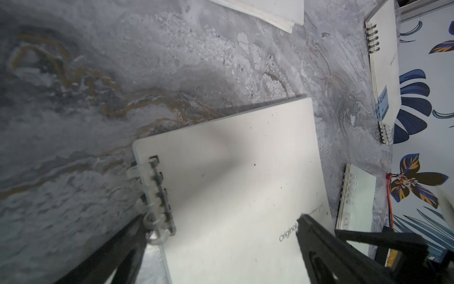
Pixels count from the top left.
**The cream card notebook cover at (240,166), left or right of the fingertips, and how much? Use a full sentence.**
The TCP must translate sideways to align with the cream card notebook cover at (240,166), by 1.4 cm right.

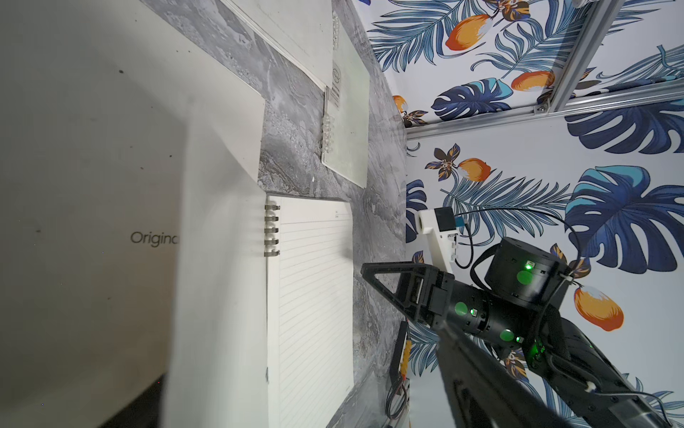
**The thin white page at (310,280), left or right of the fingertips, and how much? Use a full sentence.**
The TCP must translate sideways to align with the thin white page at (310,280), by 3.2 cm left.

